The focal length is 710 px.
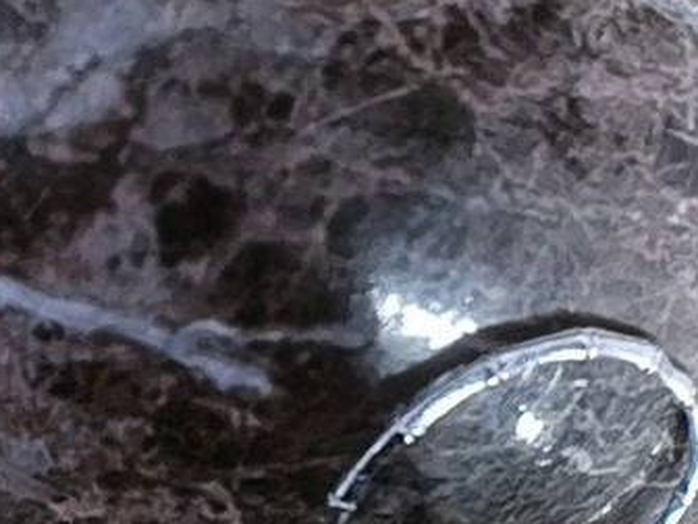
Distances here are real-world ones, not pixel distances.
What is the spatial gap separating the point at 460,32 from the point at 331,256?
27mm

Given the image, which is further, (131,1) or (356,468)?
(356,468)

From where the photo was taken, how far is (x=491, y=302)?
8.4cm

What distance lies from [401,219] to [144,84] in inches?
1.18

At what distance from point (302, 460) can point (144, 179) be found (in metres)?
0.04

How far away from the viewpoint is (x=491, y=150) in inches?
2.91

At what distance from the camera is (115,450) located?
0.08m

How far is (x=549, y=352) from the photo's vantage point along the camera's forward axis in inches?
3.53

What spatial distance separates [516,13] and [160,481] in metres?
0.07

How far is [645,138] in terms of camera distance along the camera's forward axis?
0.08 m

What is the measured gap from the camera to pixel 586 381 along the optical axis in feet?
0.31

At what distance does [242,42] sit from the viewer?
0.204 feet

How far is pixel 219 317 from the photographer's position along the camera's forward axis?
7.6 cm

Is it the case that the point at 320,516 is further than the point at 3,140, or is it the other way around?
the point at 320,516

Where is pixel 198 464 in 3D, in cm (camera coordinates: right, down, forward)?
(-1.8, 2.5, 8.5)

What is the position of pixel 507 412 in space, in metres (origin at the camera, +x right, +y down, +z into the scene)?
(0.022, 0.021, 0.094)

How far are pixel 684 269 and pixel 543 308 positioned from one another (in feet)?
0.07

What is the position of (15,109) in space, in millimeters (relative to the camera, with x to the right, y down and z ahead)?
(-31, -14, 60)

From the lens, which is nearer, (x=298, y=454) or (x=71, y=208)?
(x=71, y=208)

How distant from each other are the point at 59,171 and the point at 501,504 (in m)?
0.08

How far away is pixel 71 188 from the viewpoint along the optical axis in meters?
0.07
